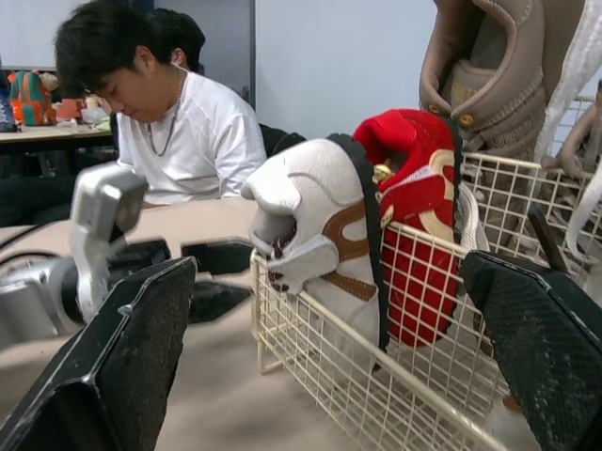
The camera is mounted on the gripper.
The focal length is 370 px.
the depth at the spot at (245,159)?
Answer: The estimated depth of the spot at (245,159) from the camera is 87.7 cm.
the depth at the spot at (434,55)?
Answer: The estimated depth of the spot at (434,55) from the camera is 25.2 cm.
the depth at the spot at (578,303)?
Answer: The estimated depth of the spot at (578,303) from the camera is 6.6 cm.
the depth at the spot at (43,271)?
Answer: The estimated depth of the spot at (43,271) from the camera is 24.2 cm.
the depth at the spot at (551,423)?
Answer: The estimated depth of the spot at (551,423) from the camera is 6.8 cm.
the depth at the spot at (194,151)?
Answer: The estimated depth of the spot at (194,151) from the camera is 92.8 cm.
